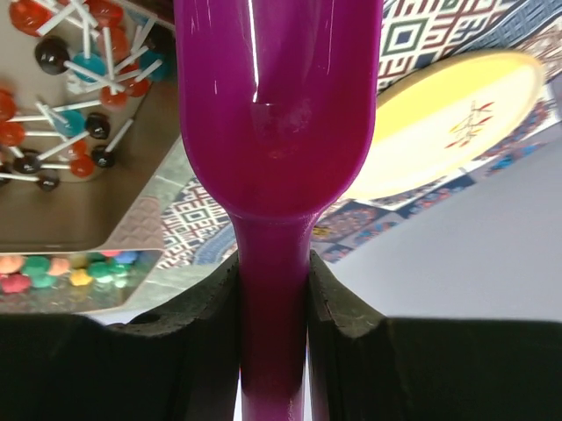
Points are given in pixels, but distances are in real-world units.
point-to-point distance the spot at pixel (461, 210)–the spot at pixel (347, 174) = 48 centimetres
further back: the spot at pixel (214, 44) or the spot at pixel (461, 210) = the spot at pixel (461, 210)
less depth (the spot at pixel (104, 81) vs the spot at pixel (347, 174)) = the spot at pixel (347, 174)
